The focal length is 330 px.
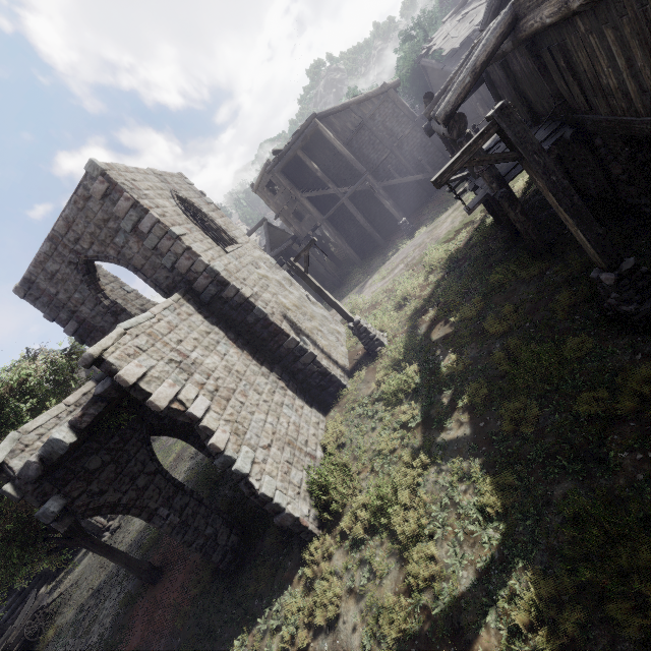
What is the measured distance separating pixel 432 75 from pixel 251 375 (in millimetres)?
27700

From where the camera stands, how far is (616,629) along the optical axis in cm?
381

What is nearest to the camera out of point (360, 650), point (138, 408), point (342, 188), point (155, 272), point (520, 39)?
point (360, 650)

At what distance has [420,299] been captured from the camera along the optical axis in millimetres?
14766

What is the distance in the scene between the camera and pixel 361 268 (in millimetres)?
26641

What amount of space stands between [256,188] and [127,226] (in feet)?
54.7

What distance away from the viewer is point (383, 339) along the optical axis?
13.7m

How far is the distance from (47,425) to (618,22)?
14156mm

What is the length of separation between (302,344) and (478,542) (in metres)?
7.92

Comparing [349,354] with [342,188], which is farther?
[342,188]

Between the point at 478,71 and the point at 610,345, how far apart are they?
22.6 feet

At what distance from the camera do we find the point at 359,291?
21.5 metres

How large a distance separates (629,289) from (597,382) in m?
1.79

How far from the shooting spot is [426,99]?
1188cm

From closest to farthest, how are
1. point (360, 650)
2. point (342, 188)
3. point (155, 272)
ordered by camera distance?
point (360, 650) < point (155, 272) < point (342, 188)

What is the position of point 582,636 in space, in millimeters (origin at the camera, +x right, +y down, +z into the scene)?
(3108, 3761, 3939)

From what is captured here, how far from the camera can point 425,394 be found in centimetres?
961

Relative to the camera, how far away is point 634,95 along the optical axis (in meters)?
5.68

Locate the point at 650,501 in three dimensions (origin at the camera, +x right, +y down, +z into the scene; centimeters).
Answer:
(434, 236, 435)

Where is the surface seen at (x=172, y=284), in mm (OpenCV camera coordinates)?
(-5401, -1453, 11484)

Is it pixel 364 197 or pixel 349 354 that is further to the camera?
pixel 364 197

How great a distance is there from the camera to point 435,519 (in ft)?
21.5

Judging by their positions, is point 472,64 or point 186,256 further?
point 186,256
